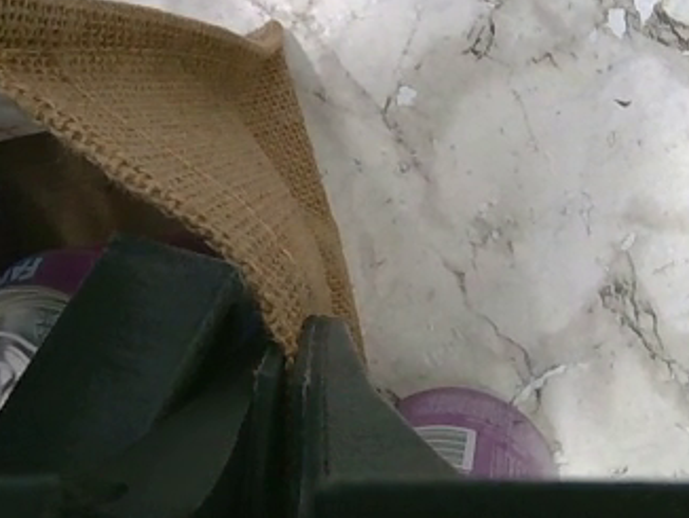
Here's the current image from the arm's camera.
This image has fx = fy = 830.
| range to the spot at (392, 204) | 27 cm |
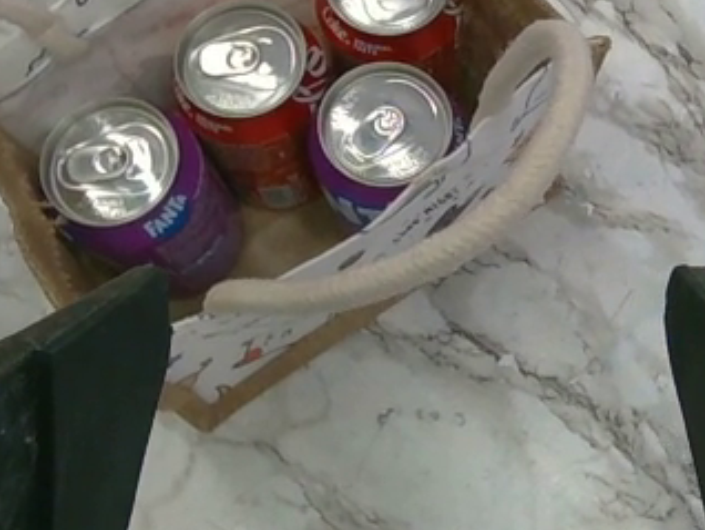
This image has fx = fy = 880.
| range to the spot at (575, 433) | 43 cm |
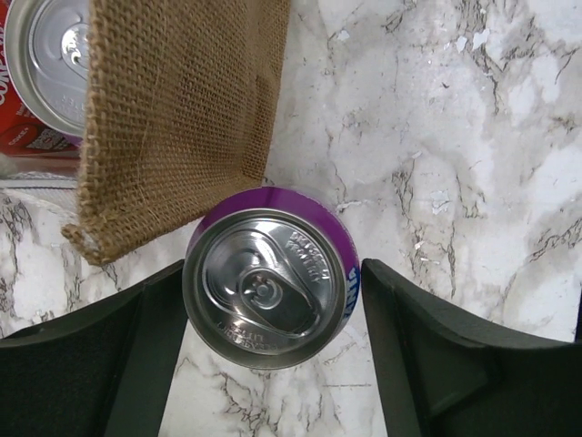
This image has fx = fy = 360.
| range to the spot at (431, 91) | 21 cm |
